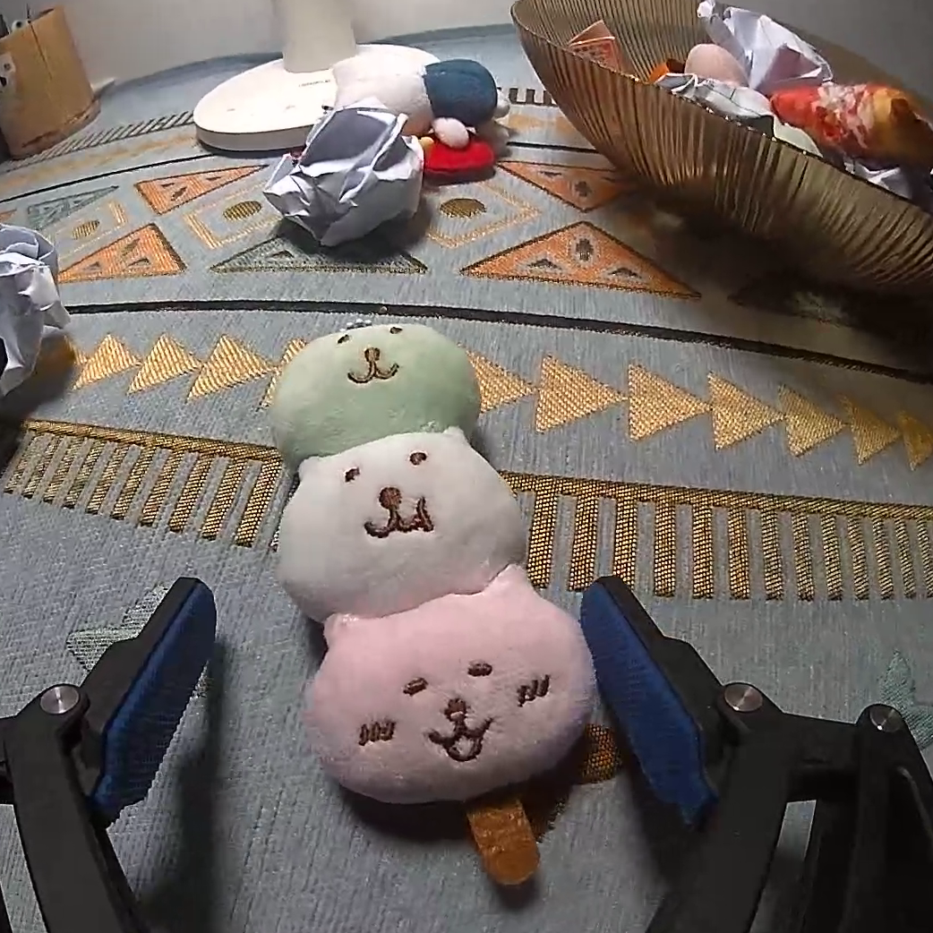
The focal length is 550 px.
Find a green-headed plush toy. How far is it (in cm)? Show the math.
Pixel: (368, 382)
Edges: (271, 408), (473, 369)
Apparent size = √((473 - 271)² + (408 - 369)²) = 206 px
Actual size ≈ 4.9 cm
Depth = focal length × actual size / apparent size = 550 × 4.9 / 206 = 13.1 cm
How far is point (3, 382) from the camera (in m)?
0.155
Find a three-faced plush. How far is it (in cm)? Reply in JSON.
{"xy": [453, 697], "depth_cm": 8.6}
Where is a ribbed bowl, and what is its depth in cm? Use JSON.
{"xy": [642, 120], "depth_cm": 13.5}
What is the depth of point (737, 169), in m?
0.120
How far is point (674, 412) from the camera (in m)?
0.146
